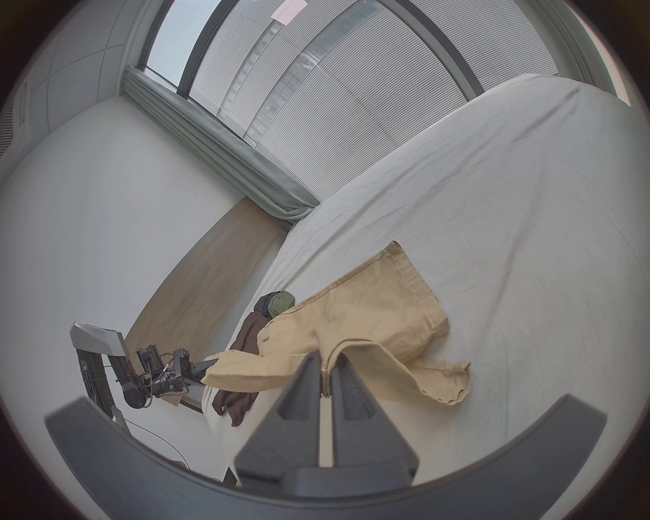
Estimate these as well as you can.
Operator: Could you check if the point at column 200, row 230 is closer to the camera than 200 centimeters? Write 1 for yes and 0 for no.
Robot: 1
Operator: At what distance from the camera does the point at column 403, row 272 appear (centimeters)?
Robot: 30.6 centimeters
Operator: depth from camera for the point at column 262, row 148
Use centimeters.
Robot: 118.5 centimeters
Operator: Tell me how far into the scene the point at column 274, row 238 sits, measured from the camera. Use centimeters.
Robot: 138.6 centimeters
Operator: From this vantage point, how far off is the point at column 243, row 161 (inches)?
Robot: 43.6 inches
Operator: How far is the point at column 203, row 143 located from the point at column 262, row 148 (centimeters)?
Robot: 47.3 centimeters
